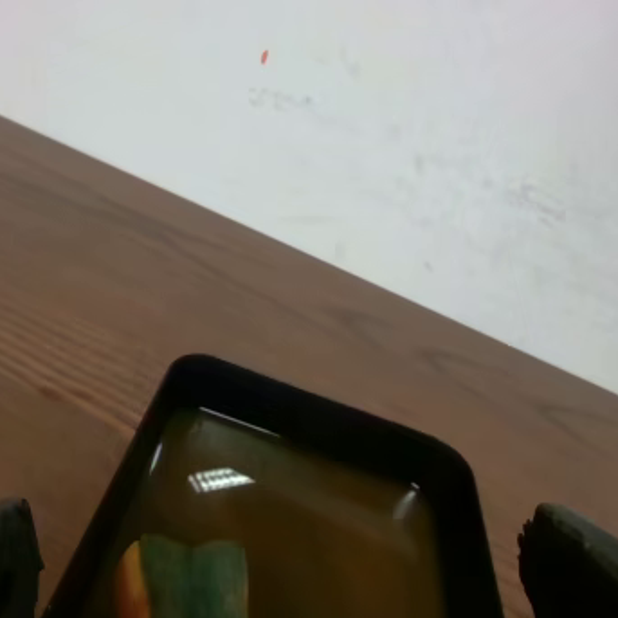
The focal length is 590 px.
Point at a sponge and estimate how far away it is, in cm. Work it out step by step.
Location: (184, 591)
Edge pixels: (116, 591), (245, 591)
Size in the image = 245 - 116 = 129 px
Actual size ~ 5.3 cm
Distance = focal length * actual size / size in the image = 590 * 5.3 / 129 = 24.2 cm
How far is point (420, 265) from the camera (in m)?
0.599
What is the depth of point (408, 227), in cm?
58.6
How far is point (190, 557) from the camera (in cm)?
25.0
